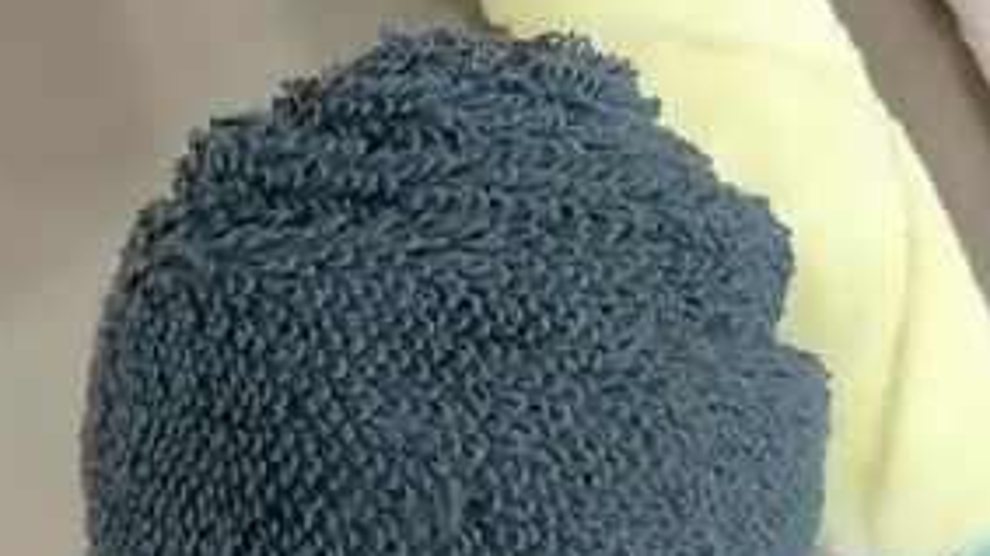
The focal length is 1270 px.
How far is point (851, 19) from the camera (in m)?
0.426
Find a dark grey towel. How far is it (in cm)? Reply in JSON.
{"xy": [453, 435], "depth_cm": 9.4}
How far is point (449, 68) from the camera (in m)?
0.110
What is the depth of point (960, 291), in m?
0.330
